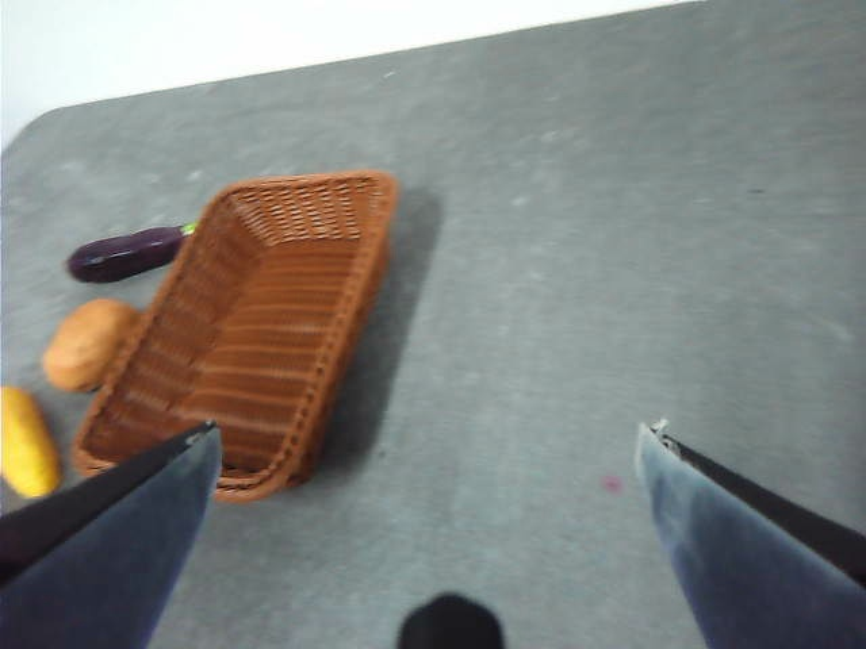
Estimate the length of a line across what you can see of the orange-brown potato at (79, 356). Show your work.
Physical span ≈ 8.8 cm
Opposite edges: (58, 387), (117, 301)
Span in the image = √((117 − 58)² + (387 − 301)²) = 104 px
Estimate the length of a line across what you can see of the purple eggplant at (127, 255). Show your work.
Physical span ≈ 4.1 cm
Opposite edges: (123, 236), (132, 276)
Span in the image = √((132 − 123)² + (276 − 236)²) = 41 px
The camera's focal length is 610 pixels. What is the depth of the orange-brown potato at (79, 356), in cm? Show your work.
Depth = focal length × physical span ÷ span in the image = 610 × 8.8 ÷ 104 = 51.6 cm
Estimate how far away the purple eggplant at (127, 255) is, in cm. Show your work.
Depth = focal length × physical span ÷ span in the image = 610 × 4.1 ÷ 41 = 61.0 cm
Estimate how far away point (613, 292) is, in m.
0.449
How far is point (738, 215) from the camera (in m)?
0.458
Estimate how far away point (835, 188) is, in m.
0.447
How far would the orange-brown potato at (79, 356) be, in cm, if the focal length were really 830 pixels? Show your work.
Depth = focal length × physical span ÷ span in the image = 830 × 8.8 ÷ 104 = 70.2 cm
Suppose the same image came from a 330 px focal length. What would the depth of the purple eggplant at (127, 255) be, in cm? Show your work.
Depth = focal length × physical span ÷ span in the image = 330 × 4.1 ÷ 41 = 33.0 cm
